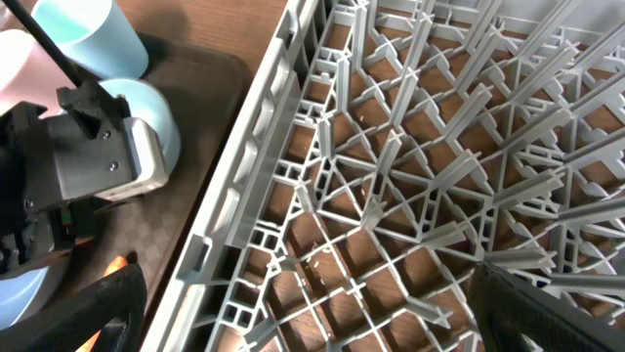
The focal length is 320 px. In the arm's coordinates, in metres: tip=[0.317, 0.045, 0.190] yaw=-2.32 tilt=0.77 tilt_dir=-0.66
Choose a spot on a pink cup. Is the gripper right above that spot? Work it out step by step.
Pink cup: pixel (31, 74)
Going straight down, the gripper lands at: (328, 287)
Offset right in the picture ≈ -0.248 m
Offset up in the picture ≈ 0.168 m
Picture right, in the arm's axes = (cos(yaw), sin(yaw)) = (cos(-2.32), sin(-2.32)) = (-0.681, -0.732)
Picture up, in the arm's axes = (-sin(yaw), cos(yaw)) = (0.732, -0.681)
Move = offset right × picture right + offset up × picture up = -0.248 × (-0.681, -0.732) + 0.168 × (0.732, -0.681) = (0.292, 0.067) m
Goal = tip + move = (0.317, 0.045) + (0.292, 0.067) = (0.609, 0.112) m
Distance to move = √(0.292² + 0.067²) = 0.300 m
Lined up (within 0.02 m)? 0.300 ≥ 0.02, so no
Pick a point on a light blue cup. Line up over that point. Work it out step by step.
Light blue cup: pixel (101, 45)
Going straight down, the gripper lands at: (328, 287)
Offset right in the picture ≈ -0.209 m
Offset up in the picture ≈ 0.211 m
Picture right, in the arm's axes = (cos(yaw), sin(yaw)) = (cos(-2.32), sin(-2.32)) = (-0.681, -0.732)
Picture up, in the arm's axes = (-sin(yaw), cos(yaw)) = (0.732, -0.681)
Move = offset right × picture right + offset up × picture up = -0.209 × (-0.681, -0.732) + 0.211 × (0.732, -0.681) = (0.297, 0.009) m
Goal = tip + move = (0.317, 0.045) + (0.297, 0.009) = (0.614, 0.054) m
Distance to move = √(0.297² + 0.009²) = 0.297 m
Lined up before moving (within 0.02 m)? 0.297 ≥ 0.02, so no
